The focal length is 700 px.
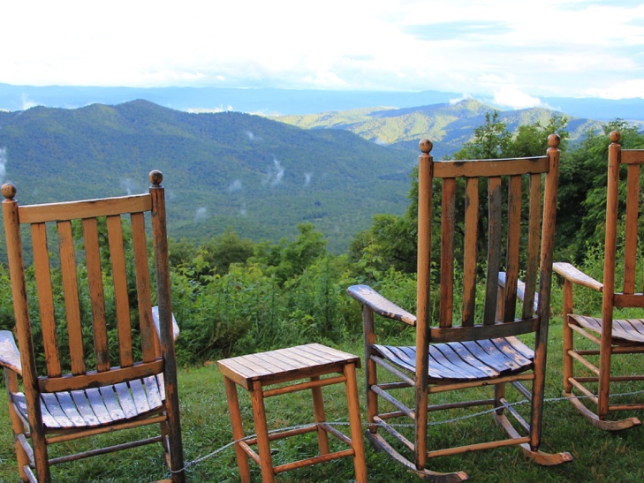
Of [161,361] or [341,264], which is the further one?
[341,264]

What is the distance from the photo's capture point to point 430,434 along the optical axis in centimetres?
340

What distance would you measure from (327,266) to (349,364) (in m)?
4.73

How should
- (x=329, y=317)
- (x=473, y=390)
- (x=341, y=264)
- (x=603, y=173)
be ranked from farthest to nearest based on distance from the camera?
(x=603, y=173)
(x=341, y=264)
(x=329, y=317)
(x=473, y=390)

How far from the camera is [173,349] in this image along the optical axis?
2720 mm

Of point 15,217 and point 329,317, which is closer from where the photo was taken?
point 15,217

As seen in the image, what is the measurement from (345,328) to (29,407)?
4.17 metres

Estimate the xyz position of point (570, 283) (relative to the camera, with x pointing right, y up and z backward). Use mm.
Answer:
(1374, -230, -3795)

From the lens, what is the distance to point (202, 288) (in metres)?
7.00

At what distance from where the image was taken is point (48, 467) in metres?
2.64

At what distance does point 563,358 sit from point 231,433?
2334mm

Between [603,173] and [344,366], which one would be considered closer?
[344,366]

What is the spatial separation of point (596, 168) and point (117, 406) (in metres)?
25.9

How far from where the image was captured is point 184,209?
256 feet

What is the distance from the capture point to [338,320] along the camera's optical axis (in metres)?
6.54

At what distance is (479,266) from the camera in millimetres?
11988

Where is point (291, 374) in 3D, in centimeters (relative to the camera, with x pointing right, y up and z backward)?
(-12, -53, -280)

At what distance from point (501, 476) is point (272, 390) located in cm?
106

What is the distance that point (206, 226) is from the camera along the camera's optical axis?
6724cm

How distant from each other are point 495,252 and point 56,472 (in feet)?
7.26

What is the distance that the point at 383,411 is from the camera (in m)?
3.99

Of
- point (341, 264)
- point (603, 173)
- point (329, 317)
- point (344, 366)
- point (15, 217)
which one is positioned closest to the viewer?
point (15, 217)

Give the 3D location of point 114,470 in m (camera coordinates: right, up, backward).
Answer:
(-0.95, -1.05, -3.26)
